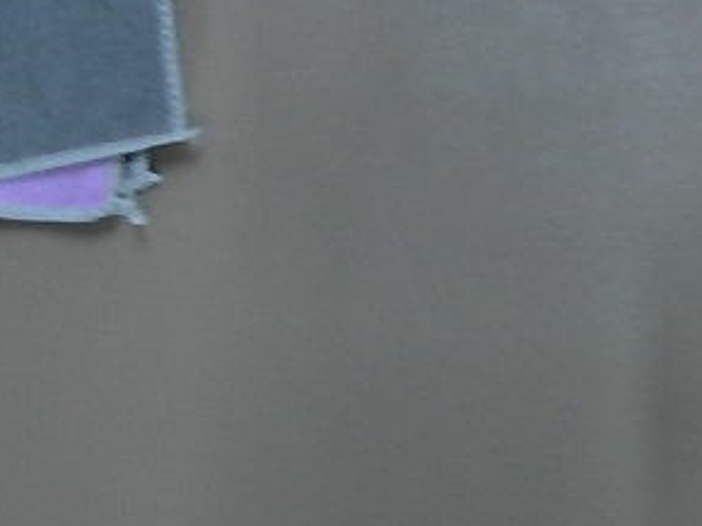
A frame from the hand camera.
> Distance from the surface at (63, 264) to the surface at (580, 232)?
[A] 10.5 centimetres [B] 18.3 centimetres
B
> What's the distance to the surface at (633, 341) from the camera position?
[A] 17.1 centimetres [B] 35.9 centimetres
B
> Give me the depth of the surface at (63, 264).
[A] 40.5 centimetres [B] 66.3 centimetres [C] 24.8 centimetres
A
